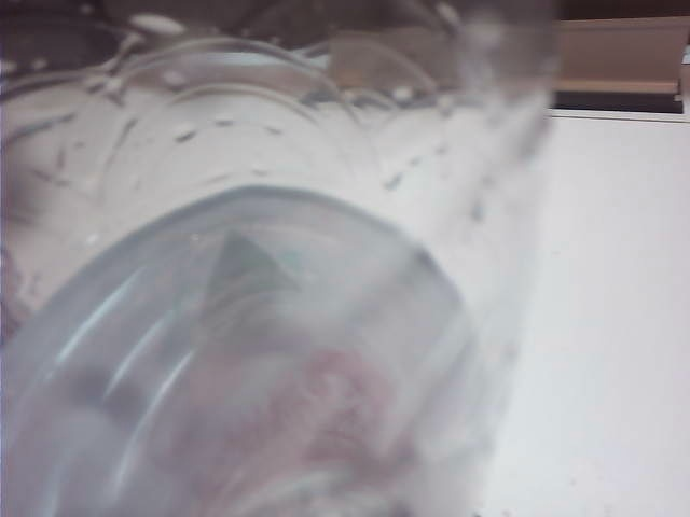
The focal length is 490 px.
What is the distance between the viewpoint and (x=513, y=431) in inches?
7.34

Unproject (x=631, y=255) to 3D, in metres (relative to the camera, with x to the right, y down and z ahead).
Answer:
(0.149, -0.001, 0.261)

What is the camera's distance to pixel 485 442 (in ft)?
0.61

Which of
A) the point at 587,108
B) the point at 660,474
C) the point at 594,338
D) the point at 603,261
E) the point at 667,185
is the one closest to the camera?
the point at 660,474

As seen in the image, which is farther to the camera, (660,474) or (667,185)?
(667,185)

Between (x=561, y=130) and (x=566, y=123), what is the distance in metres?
0.02

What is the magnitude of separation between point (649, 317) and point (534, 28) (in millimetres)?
375

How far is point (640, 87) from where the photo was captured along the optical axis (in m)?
0.46

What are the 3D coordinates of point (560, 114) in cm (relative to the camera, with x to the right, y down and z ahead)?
(18.3, -12.5, 43.2)

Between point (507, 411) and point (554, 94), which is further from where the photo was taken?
point (554, 94)

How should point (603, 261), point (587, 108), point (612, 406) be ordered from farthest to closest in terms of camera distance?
1. point (587, 108)
2. point (603, 261)
3. point (612, 406)

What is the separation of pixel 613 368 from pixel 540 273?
0.227ft

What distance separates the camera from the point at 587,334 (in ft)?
0.73

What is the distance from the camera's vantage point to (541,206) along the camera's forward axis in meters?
0.32

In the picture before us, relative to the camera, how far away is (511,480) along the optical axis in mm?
171

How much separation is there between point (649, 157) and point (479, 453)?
0.27 m

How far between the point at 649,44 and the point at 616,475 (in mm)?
437

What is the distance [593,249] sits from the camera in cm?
27.1

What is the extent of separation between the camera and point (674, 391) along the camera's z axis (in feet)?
0.63

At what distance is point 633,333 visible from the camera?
0.716ft

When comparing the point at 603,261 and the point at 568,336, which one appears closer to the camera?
the point at 568,336

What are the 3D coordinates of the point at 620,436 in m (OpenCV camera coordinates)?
(0.098, 0.065, 0.179)
